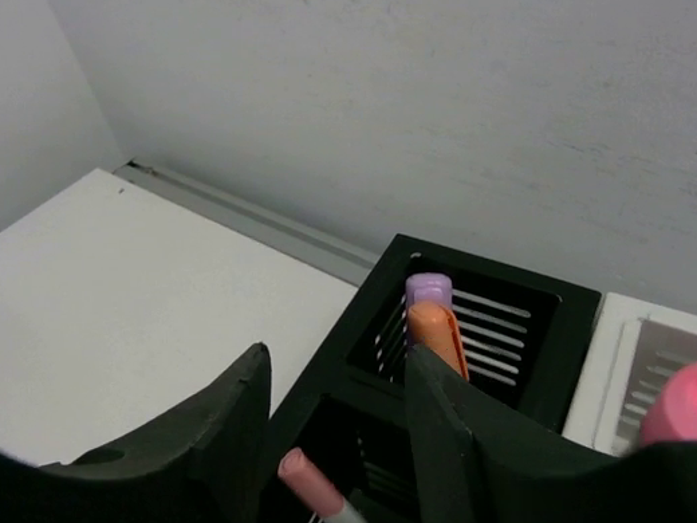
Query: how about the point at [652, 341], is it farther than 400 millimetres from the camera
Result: No
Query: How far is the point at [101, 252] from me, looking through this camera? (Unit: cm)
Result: Roughly 51.1 centimetres from the viewpoint.
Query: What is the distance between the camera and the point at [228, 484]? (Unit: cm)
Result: Around 8.2 centimetres.
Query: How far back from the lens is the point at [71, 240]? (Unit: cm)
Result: It's about 52.8 centimetres away.
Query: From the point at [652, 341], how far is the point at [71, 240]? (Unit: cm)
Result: Roughly 51.2 centimetres in a straight line.
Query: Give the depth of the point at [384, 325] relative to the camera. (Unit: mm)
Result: 263 millimetres.
